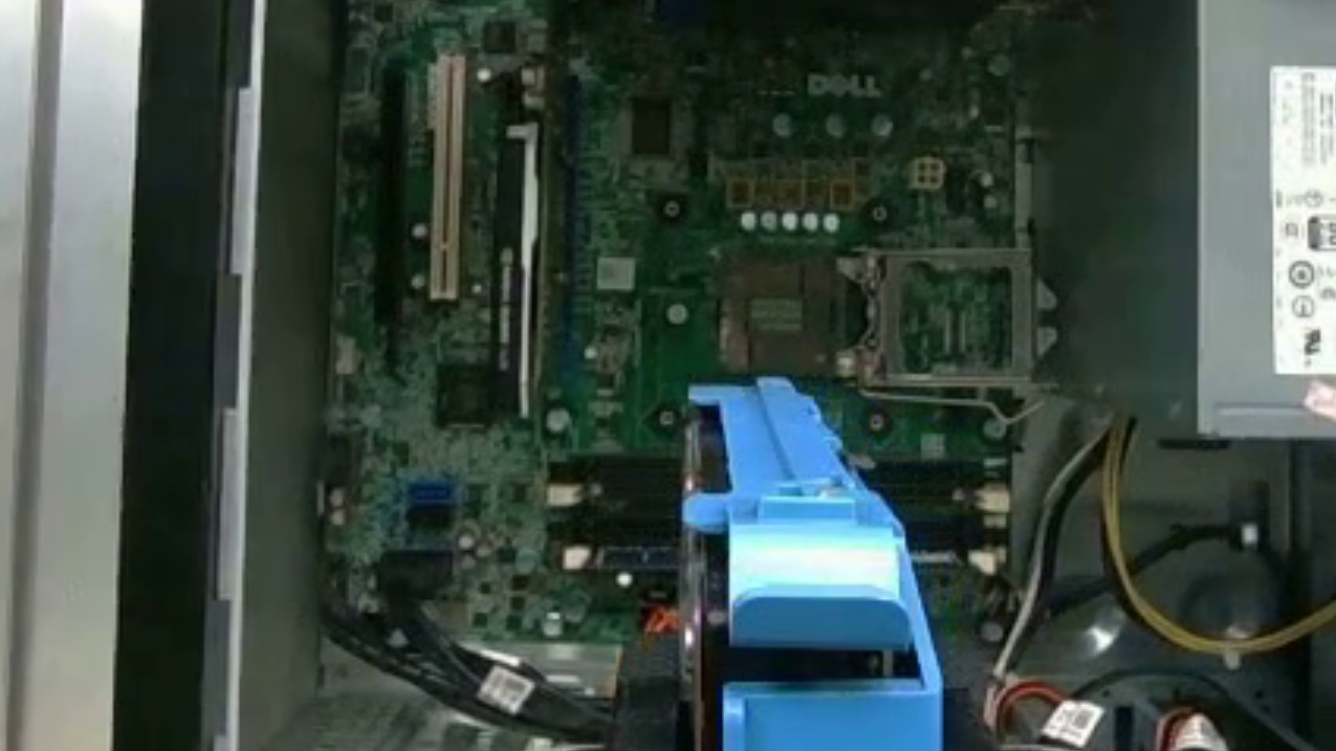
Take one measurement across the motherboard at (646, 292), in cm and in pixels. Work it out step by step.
Actual size ~ 24.6 cm
Edge pixels: (337, 280), (1041, 309)
Size in pixels = sqrt((1041 - 337)**2 + (309 - 280)**2) = 705 px
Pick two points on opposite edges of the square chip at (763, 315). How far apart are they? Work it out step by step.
Actual size ~ 4.1 cm
Edge pixels: (721, 315), (837, 315)
Size in pixels = 837 - 721 = 116 px
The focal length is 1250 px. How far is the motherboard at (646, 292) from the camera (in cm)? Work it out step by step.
Depth = focal length * actual size / size in pixels = 1250 * 24.6 / 705 = 43.6 cm
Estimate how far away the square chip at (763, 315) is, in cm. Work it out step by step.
Depth = focal length * actual size / size in pixels = 1250 * 4.1 / 116 = 44.2 cm
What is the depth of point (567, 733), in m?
0.38
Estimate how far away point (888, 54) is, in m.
0.45
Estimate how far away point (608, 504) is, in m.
0.43
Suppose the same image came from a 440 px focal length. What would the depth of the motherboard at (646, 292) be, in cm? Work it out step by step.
Depth = focal length * actual size / size in pixels = 440 * 24.6 / 705 = 15.4 cm
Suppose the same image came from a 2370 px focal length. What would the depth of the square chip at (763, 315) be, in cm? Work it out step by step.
Depth = focal length * actual size / size in pixels = 2370 * 4.1 / 116 = 83.8 cm
